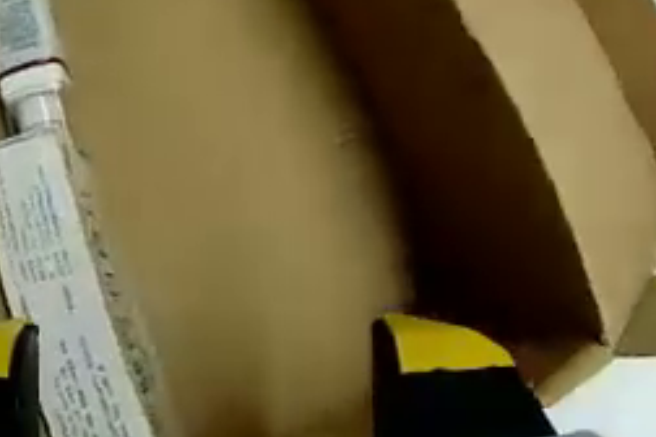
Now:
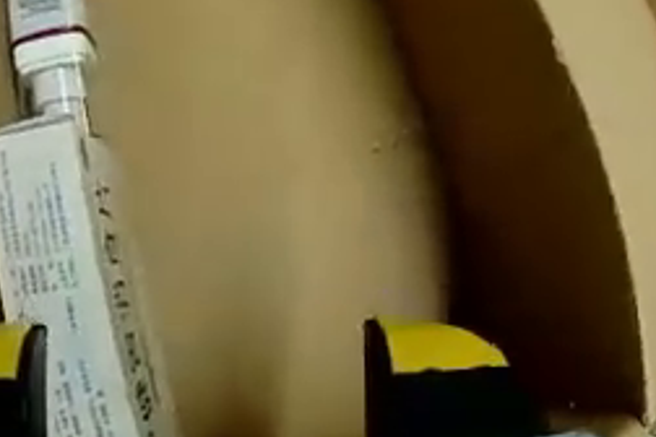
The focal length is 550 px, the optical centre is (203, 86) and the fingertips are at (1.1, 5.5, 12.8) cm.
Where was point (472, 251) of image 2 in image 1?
[426, 227]
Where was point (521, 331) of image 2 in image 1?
[471, 284]
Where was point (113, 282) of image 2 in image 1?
[103, 272]
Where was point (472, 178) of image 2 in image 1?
[421, 166]
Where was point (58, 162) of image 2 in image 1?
[45, 166]
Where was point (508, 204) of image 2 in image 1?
[454, 181]
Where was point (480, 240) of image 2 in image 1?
[432, 217]
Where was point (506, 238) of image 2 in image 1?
[456, 210]
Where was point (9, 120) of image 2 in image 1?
out of view
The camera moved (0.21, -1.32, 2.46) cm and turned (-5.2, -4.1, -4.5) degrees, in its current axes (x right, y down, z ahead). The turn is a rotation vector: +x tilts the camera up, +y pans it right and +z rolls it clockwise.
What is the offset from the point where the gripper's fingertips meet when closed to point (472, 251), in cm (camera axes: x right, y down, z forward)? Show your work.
Same point in image 1: (426, 227)
Lens distortion: too large to triangulate
Depth by eye ~ 16.9 cm
Right of the camera ~ 9.4 cm
Down from the camera ~ 5.7 cm
Offset = (right, down, depth) - fingertips = (9.4, 5.7, 16.9) - (1.1, 5.5, 12.8) = (8.3, 0.2, 4.1) cm
Would the fingertips close on that exact spot? no
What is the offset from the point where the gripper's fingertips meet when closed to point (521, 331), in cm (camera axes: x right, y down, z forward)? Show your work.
Same point in image 1: (471, 284)
Lens distortion: too large to triangulate
Depth by eye ~ 13.8 cm
Right of the camera ~ 9.9 cm
Down from the camera ~ 7.7 cm
Offset = (right, down, depth) - fingertips = (9.9, 7.7, 13.8) - (1.1, 5.5, 12.8) = (8.8, 2.2, 1.0) cm
Would the fingertips close on that exact spot? no
